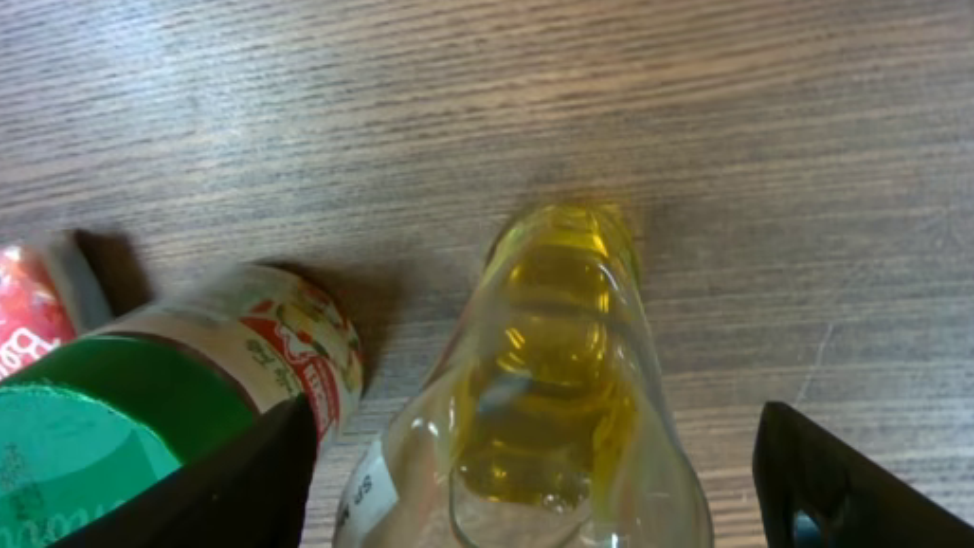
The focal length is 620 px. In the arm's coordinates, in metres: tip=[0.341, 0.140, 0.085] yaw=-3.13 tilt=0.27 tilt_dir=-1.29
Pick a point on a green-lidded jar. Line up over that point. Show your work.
Green-lidded jar: at (146, 393)
Where the gripper would land: (558, 266)
Error right in the picture ≈ -0.079 m
Error up in the picture ≈ -0.008 m
Picture right, in the arm's axes = (cos(yaw), sin(yaw)) = (cos(-3.13), sin(-3.13)) = (-1.000, -0.012)
Picture up, in the arm's axes = (-sin(yaw), cos(yaw)) = (0.012, -1.000)
Move = error right × picture right + error up × picture up = -0.079 × (-1.000, -0.012) + (-0.008) × (0.012, -1.000) = (0.079, 0.009) m
New position = tip + move = (0.341, 0.140) + (0.079, 0.009) = (0.420, 0.149) m
Distance to move = √(0.079² + 0.009²) = 0.080 m
Lined up already (within 0.02 m)? 0.080 ≥ 0.02, so no
